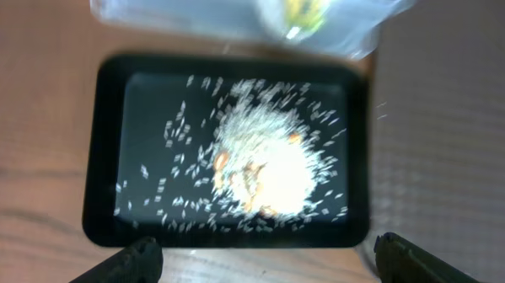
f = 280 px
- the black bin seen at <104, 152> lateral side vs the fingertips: left
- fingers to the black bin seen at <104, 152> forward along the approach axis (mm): 172
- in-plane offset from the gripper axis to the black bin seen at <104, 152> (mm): left: 160, down: 47
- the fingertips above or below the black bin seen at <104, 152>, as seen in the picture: below
